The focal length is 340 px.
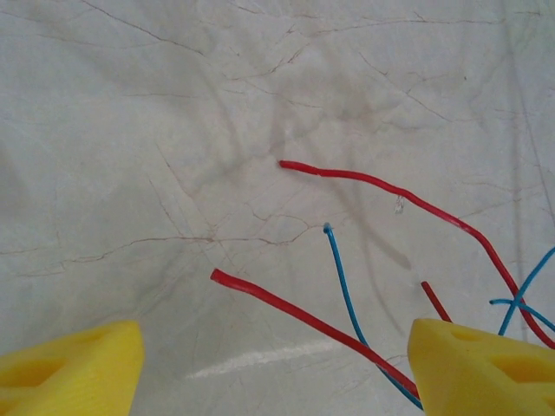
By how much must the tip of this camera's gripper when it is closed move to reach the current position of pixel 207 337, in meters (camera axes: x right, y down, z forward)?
(-0.024, 0.010, 0.028)

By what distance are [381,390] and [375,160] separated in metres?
0.102

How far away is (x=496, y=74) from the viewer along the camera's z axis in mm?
186

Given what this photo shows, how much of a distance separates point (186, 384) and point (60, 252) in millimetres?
61

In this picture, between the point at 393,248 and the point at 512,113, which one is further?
the point at 512,113

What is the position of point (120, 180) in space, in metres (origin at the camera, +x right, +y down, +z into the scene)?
(-0.050, -0.009, 0.111)

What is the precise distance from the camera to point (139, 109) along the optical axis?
11.4 centimetres

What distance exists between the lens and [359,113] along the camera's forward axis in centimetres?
14.9

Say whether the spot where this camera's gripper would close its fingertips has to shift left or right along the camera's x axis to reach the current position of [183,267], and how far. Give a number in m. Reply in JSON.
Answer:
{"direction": "left", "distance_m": 0.032}

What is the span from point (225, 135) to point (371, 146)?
2.62 inches

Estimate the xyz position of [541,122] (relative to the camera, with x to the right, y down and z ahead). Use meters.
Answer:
(0.160, -0.051, 0.200)

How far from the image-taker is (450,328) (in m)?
0.083

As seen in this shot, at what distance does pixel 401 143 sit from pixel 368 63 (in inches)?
1.54

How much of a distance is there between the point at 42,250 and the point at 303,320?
94 mm

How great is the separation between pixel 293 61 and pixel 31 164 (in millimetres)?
100

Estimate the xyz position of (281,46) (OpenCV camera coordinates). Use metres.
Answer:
(0.004, -0.065, 0.135)

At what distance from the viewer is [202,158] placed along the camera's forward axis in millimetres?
122

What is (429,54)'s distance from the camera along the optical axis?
16.6cm

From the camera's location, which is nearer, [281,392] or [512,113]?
[281,392]

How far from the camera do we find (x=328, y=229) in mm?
140

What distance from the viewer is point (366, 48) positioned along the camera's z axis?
15.1cm

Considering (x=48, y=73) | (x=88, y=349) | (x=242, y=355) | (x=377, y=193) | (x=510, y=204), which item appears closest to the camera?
(x=88, y=349)

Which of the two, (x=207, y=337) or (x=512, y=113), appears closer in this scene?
(x=207, y=337)

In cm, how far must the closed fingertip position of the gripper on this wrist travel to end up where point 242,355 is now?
3.9

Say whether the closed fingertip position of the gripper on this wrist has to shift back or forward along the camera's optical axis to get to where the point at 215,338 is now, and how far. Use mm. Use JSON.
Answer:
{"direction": "forward", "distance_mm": 29}

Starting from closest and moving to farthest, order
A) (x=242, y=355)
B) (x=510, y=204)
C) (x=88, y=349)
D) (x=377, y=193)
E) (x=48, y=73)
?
(x=88, y=349) < (x=48, y=73) < (x=242, y=355) < (x=377, y=193) < (x=510, y=204)

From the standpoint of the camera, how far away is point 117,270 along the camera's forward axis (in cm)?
11.0
